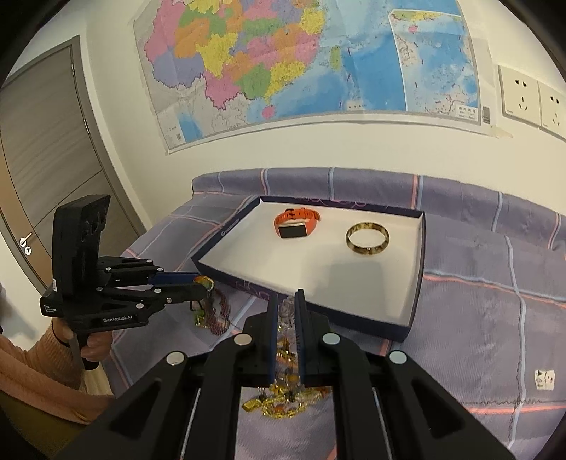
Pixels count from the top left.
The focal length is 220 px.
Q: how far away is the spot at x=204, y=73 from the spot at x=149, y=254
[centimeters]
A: 46.4 cm
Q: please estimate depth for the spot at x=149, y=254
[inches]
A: It's 16.2 in away.
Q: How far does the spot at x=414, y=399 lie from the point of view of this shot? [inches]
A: It's about 1.6 in away.
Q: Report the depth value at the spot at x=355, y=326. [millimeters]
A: Around 189 mm.
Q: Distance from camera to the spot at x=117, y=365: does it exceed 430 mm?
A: Nope.
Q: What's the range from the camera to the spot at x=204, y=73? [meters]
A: About 0.390 m.
